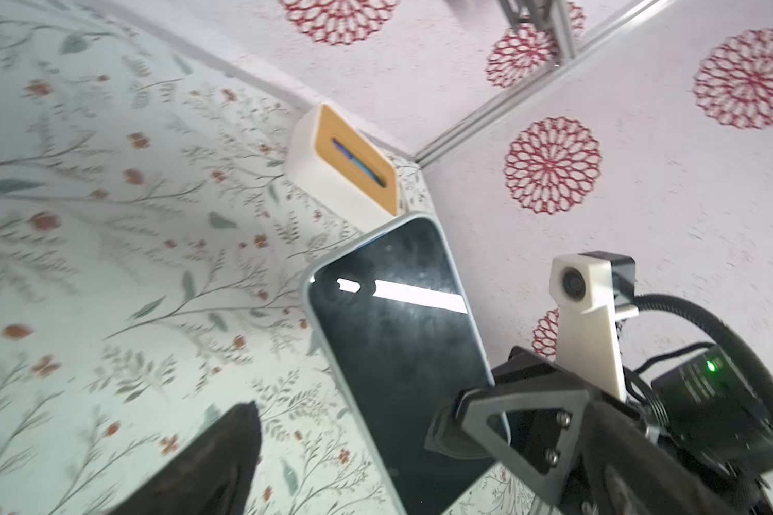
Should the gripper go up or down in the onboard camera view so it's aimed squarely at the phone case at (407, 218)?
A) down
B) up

B)

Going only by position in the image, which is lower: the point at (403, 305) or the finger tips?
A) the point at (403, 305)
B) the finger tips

B)

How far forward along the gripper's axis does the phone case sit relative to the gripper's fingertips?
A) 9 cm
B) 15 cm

A)

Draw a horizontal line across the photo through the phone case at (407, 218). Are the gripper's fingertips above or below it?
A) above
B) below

B)

